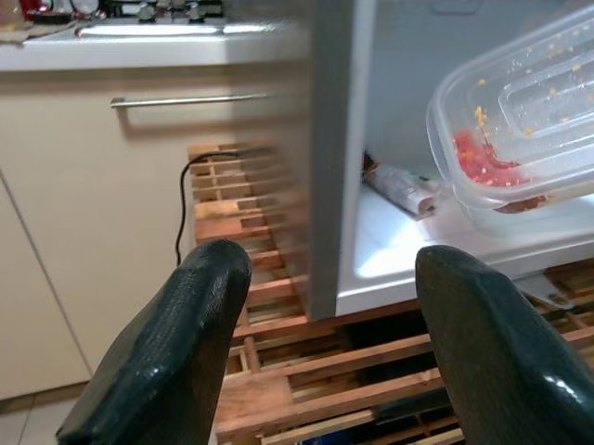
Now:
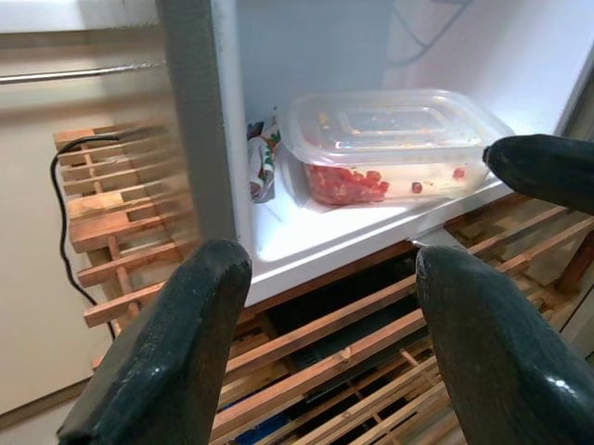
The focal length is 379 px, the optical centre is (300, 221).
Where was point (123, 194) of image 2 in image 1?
[239, 203]
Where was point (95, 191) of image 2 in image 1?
[216, 198]
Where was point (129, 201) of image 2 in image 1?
[243, 210]
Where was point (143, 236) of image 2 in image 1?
[251, 242]
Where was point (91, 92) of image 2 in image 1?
[221, 114]
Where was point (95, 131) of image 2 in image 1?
[219, 147]
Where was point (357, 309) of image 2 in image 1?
hidden
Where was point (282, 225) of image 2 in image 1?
[382, 246]
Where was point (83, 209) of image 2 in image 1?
[207, 213]
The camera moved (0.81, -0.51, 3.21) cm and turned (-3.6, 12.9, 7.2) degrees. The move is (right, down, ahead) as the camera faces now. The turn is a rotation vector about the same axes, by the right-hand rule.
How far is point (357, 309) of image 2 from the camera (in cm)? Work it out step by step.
In image 1: hidden, so can't triangulate
Depth ≈ 28.1 cm
